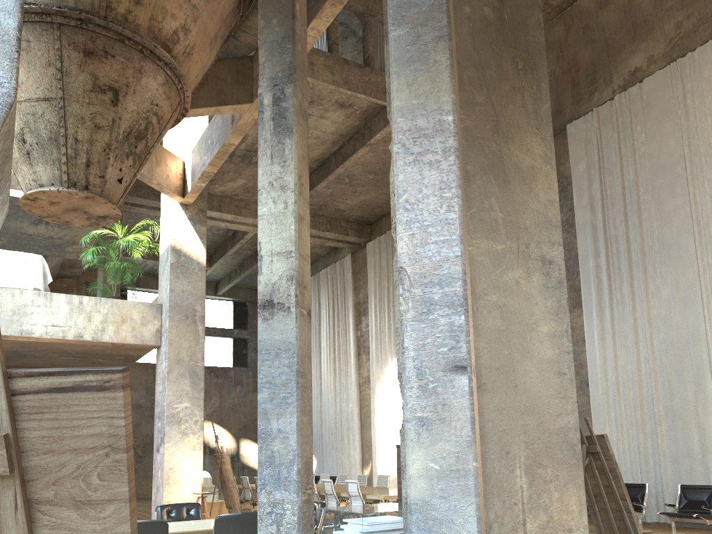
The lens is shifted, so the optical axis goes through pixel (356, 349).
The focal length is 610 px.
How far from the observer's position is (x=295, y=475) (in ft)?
14.1

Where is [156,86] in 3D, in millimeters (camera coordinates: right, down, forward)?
(-1758, -2313, 5374)

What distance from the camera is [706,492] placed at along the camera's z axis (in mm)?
9840

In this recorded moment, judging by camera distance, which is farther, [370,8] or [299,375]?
[370,8]

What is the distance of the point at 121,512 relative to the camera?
0.73 m

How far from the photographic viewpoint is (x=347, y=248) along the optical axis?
72.0 ft

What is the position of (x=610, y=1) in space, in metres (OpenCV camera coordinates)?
(5.49, -7.54, 13.21)

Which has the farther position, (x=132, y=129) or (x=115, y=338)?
(x=115, y=338)

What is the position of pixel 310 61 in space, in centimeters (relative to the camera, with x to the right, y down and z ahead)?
(-90, -569, 1208)

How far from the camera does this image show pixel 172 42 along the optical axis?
536 cm

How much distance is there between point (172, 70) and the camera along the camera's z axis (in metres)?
5.46

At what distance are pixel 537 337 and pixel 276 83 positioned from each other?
2845mm

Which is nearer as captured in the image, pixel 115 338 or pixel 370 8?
pixel 115 338

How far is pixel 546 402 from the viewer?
411cm

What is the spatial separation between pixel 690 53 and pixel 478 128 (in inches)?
385

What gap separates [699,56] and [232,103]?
29.5 ft

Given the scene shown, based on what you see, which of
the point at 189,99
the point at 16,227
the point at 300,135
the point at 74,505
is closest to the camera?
the point at 74,505

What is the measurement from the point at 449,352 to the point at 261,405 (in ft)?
6.53

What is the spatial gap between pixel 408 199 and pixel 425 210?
0.35 feet

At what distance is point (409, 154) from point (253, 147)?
1368cm

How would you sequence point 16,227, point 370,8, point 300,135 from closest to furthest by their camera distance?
1. point 300,135
2. point 16,227
3. point 370,8

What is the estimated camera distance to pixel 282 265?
4580 millimetres

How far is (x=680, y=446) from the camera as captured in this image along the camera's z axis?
36.2ft
